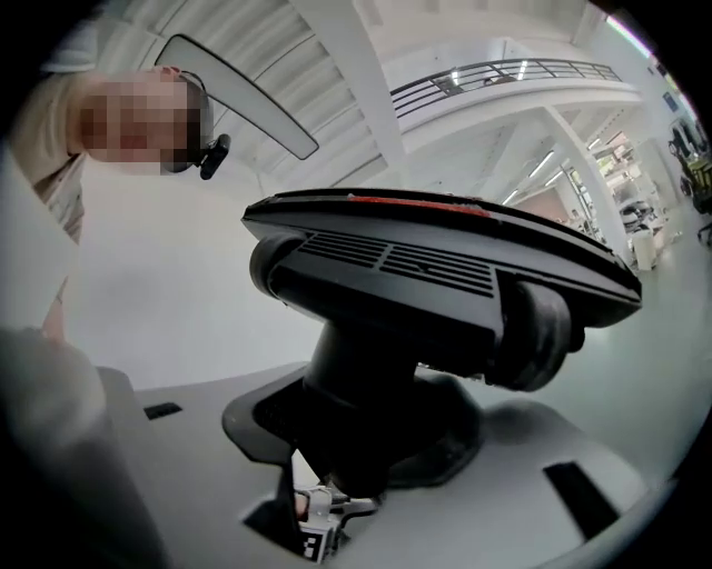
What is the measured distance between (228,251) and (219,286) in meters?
0.242

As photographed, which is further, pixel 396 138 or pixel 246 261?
pixel 396 138

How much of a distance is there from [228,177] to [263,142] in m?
0.468

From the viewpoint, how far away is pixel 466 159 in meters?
2.237

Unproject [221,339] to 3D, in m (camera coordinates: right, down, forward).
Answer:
(-0.641, 0.272, 0.648)

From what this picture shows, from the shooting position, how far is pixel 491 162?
7.900 feet

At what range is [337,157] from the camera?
1.657 m

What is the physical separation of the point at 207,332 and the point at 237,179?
1231 mm

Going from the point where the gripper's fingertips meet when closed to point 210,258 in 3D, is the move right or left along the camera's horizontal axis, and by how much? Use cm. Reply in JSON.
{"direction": "left", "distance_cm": 79.0}

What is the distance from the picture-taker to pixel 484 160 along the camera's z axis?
2335 mm

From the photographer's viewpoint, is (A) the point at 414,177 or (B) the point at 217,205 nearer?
(B) the point at 217,205

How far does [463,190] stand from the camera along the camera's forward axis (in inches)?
131.68

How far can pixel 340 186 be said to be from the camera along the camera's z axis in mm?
2079

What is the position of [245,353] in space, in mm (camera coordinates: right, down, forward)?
(-567, 364, 723)

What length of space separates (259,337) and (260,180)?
1457 mm

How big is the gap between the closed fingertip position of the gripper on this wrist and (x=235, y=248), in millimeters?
1136

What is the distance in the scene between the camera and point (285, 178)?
1.661 m

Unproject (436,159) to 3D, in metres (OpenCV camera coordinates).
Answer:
(1.223, -1.895, 2.107)

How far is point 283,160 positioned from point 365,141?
3.035 ft

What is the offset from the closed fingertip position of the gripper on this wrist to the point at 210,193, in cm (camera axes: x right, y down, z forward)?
(-96.9, -64.4, 72.5)

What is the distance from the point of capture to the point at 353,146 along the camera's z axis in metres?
1.572

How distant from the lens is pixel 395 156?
1652mm

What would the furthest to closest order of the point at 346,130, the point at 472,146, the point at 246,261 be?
the point at 472,146 > the point at 346,130 > the point at 246,261

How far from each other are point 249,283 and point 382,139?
1.865 metres

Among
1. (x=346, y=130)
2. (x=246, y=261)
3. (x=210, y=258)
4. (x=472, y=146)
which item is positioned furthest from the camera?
(x=472, y=146)

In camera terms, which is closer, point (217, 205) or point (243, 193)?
point (217, 205)

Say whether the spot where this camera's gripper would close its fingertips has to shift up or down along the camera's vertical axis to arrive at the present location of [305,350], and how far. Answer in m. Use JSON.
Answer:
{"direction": "down", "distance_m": 0.425}
